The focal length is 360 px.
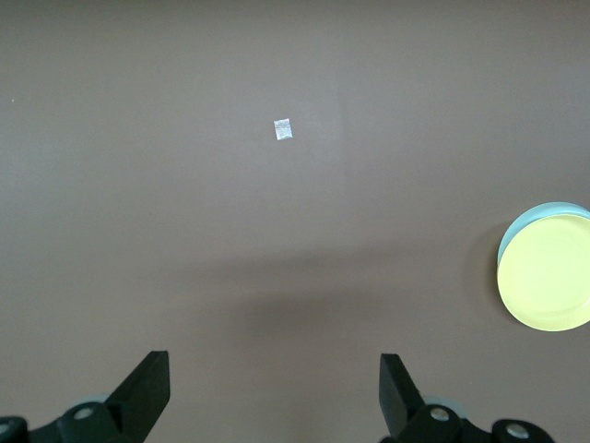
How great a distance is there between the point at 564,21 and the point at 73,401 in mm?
1000

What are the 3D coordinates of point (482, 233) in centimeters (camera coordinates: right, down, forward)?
(29.8, 1.2, 57.3)

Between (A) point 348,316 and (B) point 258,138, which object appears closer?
(B) point 258,138

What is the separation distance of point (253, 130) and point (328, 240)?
0.210 metres

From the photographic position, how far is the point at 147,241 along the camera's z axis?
579mm

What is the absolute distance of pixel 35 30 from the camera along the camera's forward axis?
539mm

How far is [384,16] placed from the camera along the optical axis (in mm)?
531

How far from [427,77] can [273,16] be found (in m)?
0.250

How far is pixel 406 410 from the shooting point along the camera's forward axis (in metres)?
0.113

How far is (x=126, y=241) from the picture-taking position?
579mm

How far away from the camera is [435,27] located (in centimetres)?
53.2

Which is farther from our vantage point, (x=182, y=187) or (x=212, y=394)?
(x=212, y=394)

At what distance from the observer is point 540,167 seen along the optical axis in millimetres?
558

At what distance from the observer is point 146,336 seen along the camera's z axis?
600 millimetres

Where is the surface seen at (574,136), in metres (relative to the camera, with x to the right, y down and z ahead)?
(0.431, -0.139, 0.551)

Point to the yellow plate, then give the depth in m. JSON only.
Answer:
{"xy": [548, 276], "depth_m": 0.577}

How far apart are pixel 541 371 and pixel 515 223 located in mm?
262

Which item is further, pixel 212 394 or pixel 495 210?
pixel 212 394
